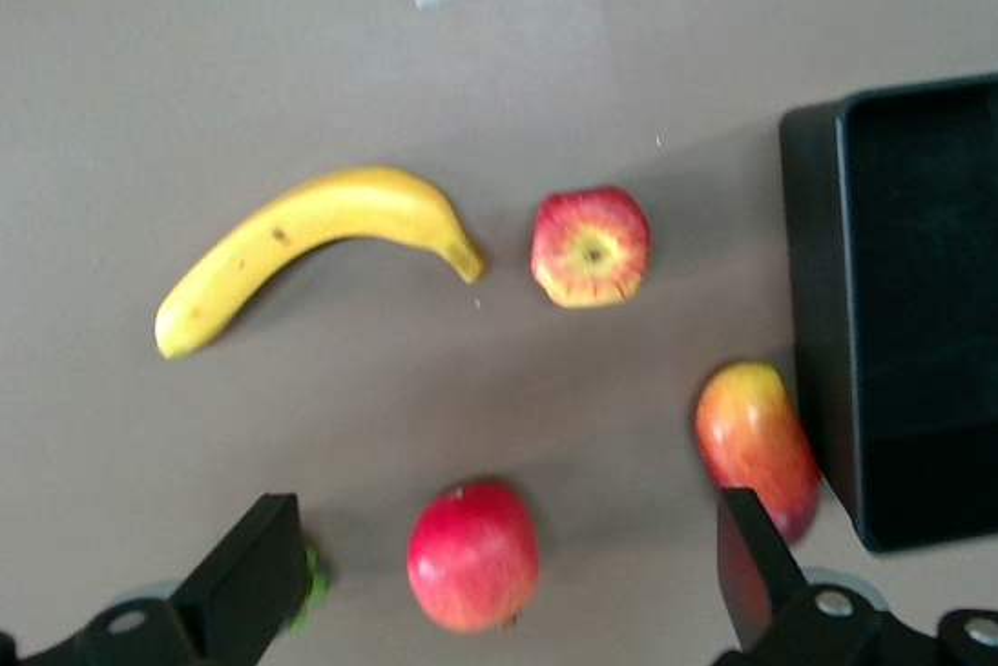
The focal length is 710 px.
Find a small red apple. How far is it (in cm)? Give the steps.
Position in the image: (473, 559)
Edge pixels: (407, 556), (537, 556)
Span in pixels = 537 - 407 = 130 px
Actual span: about 7.5 cm
Distance = focal length * actual span / span in pixels = 710 * 7.5 / 130 = 41.0 cm
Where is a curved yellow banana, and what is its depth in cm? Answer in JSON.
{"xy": [389, 203], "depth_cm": 38.2}
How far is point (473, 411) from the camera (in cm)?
44.1
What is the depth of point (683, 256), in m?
0.431
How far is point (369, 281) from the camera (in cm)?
42.1
